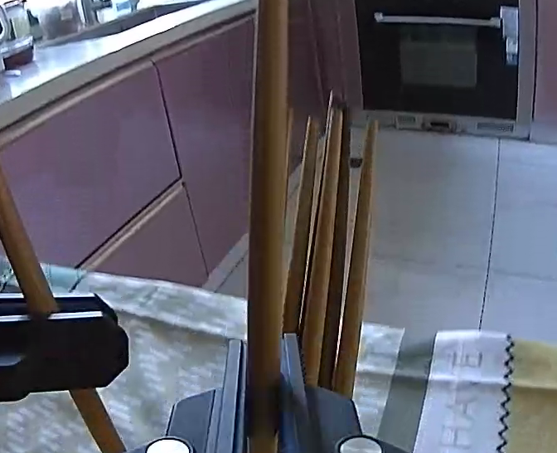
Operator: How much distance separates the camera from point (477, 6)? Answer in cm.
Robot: 188.7 cm.
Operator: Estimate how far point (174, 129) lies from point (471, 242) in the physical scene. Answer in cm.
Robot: They're about 99.4 cm apart.
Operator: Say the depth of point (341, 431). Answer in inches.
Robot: About 3.4 in from the camera.
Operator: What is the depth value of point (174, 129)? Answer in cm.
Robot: The camera is 118.5 cm from point (174, 129).
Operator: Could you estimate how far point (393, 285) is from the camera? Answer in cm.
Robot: Its depth is about 145.8 cm.
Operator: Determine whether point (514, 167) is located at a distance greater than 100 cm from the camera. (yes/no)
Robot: Yes.
